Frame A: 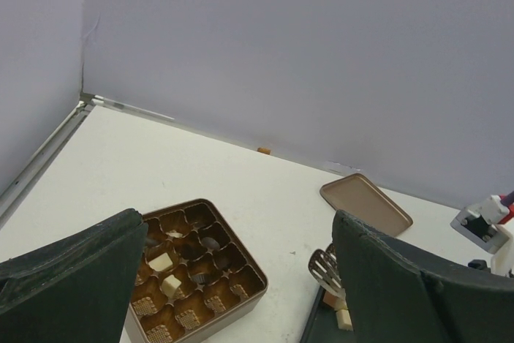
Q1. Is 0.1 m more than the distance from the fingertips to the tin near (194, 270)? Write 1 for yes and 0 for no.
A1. 0

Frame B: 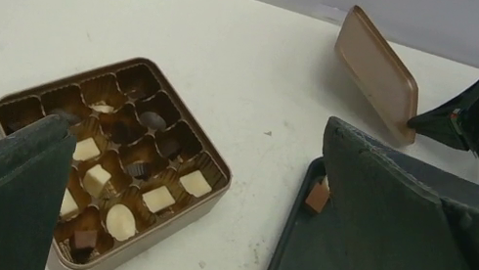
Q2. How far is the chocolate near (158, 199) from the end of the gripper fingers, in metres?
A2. 0.298

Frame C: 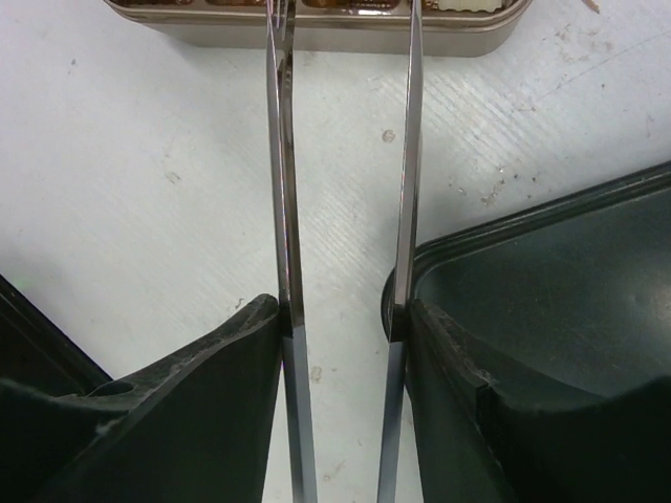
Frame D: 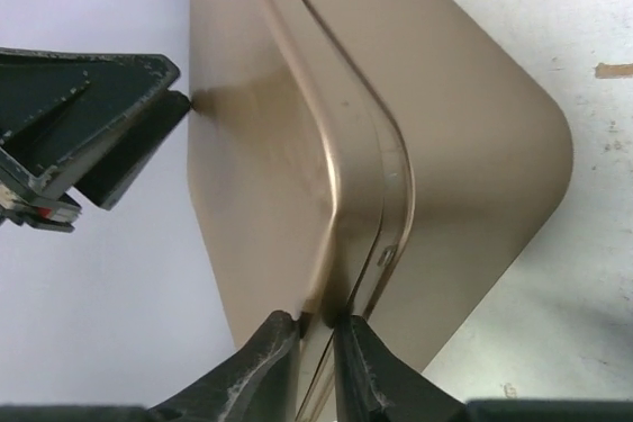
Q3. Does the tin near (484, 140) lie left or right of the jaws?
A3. right

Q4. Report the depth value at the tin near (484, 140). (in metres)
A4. 0.120

